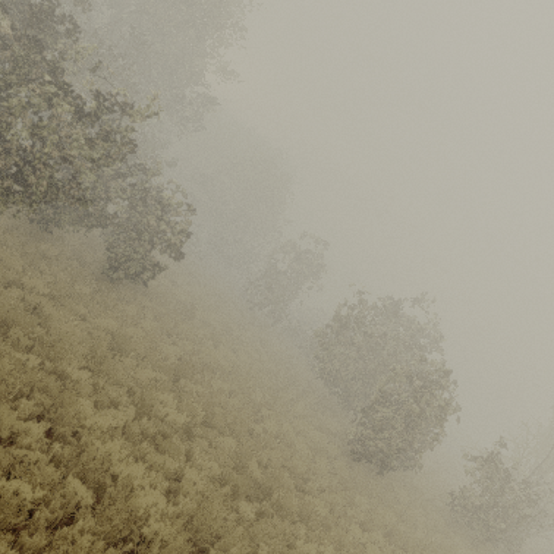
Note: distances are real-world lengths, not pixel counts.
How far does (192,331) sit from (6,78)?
364 inches

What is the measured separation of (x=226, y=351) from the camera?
1792 centimetres

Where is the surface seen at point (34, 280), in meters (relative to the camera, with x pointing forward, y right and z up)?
(12.00, -5.73, -0.14)

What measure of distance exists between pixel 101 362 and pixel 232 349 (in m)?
9.70

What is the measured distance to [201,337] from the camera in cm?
1858

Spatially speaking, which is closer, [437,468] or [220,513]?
[220,513]

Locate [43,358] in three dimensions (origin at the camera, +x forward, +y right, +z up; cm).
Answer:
(939, -437, -158)

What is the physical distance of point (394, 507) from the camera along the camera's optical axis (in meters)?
13.4

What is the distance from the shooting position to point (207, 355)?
17834 millimetres

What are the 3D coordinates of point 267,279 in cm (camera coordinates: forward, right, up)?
(3335, -50, -26)

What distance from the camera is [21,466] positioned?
20.5 feet

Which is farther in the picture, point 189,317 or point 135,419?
point 189,317

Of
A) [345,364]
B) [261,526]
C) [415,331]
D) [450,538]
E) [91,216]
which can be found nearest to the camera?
[261,526]

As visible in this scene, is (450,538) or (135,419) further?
(450,538)

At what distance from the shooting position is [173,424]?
1024 centimetres

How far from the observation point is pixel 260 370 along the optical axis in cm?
2092

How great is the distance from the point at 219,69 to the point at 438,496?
26.4 metres

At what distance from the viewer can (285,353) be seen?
89.8 feet

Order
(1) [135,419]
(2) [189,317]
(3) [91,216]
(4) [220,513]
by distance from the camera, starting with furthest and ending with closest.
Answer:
(2) [189,317]
(3) [91,216]
(1) [135,419]
(4) [220,513]

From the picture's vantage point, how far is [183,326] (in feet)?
59.4

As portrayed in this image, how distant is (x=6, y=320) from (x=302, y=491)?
307 inches

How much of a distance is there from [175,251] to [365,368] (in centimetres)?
1184
